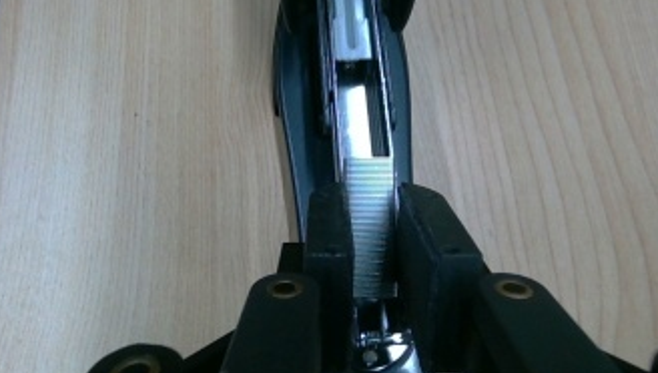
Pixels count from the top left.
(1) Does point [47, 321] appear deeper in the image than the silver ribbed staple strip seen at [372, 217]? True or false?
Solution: True
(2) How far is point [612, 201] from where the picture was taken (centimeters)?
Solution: From the viewpoint of this photo, point [612, 201] is 16.9 centimeters away.
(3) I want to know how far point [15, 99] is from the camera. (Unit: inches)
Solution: From the viewpoint of this photo, point [15, 99] is 6.7 inches away.
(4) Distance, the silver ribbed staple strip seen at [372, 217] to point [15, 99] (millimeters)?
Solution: Straight-line distance, the silver ribbed staple strip seen at [372, 217] to point [15, 99]: 154 millimeters.
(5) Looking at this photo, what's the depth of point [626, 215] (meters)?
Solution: Point [626, 215] is at a depth of 0.168 meters.
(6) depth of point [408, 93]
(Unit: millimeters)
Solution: Point [408, 93] sits 166 millimeters from the camera.
